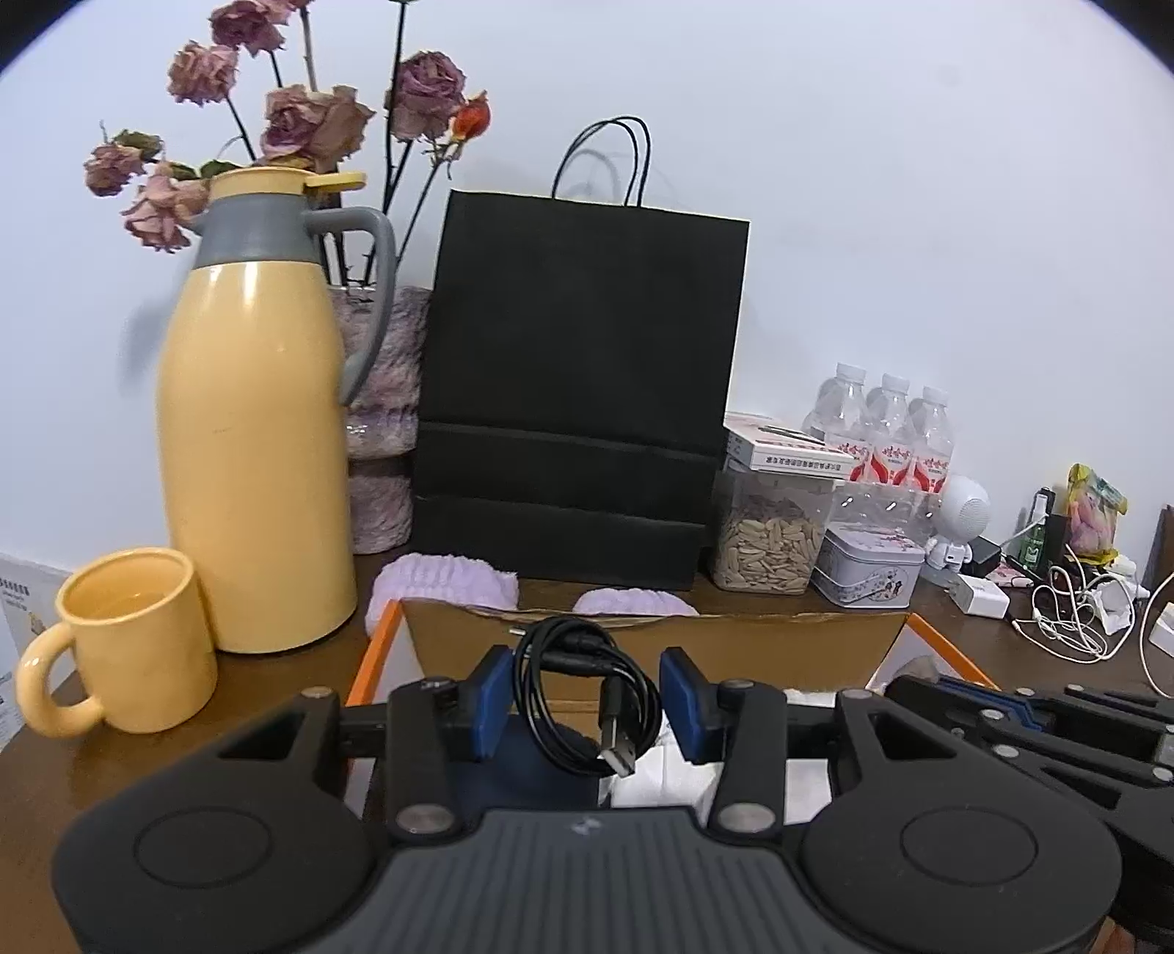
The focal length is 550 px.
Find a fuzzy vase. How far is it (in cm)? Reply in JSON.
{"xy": [381, 419], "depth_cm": 42.0}
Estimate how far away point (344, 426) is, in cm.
32.9
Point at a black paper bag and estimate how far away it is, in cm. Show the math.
Location: (580, 346)
Opposite edges: (422, 373), (723, 407)
Apparent size = sqrt((723 - 422)**2 + (407 - 373)**2) = 303 px
True size ~ 24.7 cm
Depth = focal length * true size / apparent size = 550 * 24.7 / 303 = 44.8 cm
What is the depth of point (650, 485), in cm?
45.1
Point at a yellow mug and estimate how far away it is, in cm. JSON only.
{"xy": [132, 624], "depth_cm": 20.0}
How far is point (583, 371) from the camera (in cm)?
42.3
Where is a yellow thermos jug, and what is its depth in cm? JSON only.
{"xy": [258, 385], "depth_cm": 26.0}
